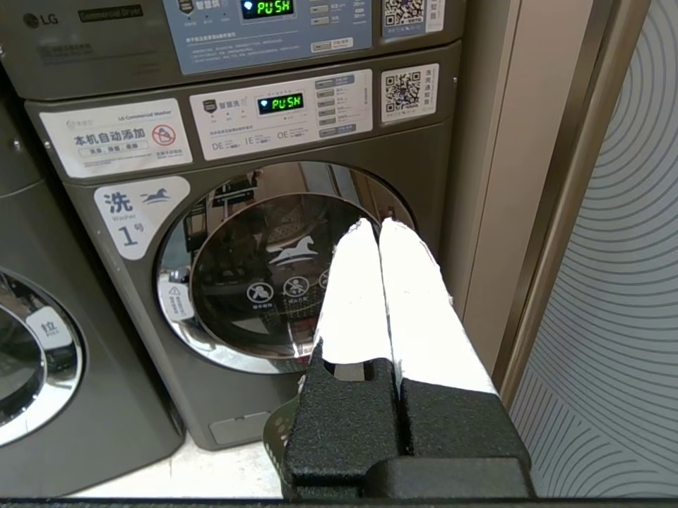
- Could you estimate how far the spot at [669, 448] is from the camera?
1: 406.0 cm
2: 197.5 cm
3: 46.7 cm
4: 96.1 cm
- 3
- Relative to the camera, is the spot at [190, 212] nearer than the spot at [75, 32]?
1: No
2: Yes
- 1
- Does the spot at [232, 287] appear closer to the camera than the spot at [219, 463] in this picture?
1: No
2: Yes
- 2
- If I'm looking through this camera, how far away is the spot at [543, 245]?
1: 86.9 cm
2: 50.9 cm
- 2
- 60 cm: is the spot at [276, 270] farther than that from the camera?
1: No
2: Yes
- 2
